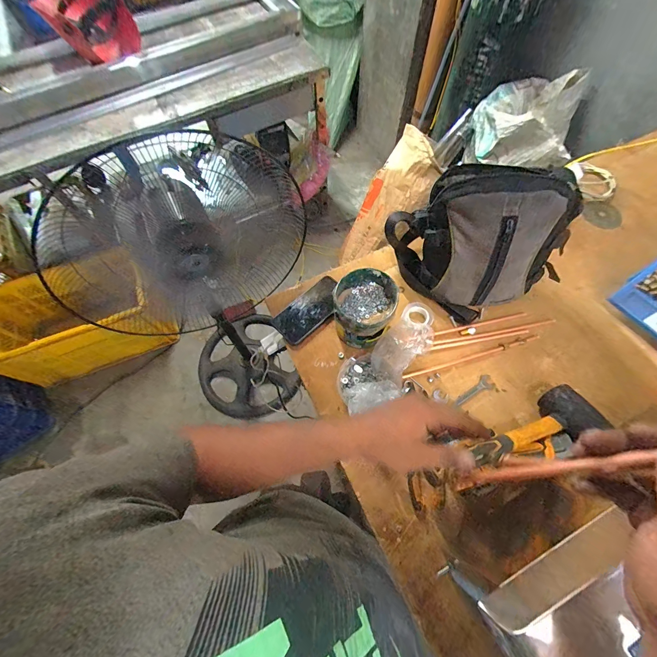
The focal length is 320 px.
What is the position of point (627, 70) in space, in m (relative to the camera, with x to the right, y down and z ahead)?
(0.845, -0.728, 0.904)

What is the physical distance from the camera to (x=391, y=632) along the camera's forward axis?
0.278m

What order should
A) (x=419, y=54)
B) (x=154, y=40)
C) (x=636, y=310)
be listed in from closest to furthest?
(x=636, y=310) → (x=154, y=40) → (x=419, y=54)

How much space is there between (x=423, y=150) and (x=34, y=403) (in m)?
1.909

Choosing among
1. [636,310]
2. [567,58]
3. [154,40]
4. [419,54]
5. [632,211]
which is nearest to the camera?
[636,310]

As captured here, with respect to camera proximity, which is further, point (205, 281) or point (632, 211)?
point (205, 281)

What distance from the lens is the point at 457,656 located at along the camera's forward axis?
0.454 meters

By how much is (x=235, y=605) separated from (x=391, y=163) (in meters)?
1.504

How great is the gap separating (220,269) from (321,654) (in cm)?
176.8

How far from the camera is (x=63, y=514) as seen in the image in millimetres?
178

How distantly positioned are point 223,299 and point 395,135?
4.285 feet

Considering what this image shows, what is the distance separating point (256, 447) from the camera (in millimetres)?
358

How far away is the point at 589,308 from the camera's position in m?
0.668

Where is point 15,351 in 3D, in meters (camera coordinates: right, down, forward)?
(-1.138, 0.084, 1.166)

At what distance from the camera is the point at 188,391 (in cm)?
141.8

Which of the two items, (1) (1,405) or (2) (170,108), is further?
(1) (1,405)

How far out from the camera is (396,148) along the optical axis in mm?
1386

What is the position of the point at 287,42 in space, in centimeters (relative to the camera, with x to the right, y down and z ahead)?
(-14.9, -104.6, 116.9)

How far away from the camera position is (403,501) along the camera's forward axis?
53.7cm

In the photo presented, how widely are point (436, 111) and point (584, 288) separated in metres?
1.083

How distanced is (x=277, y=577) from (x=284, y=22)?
63.72 inches

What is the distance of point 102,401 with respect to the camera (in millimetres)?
1426

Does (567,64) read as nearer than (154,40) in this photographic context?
Yes
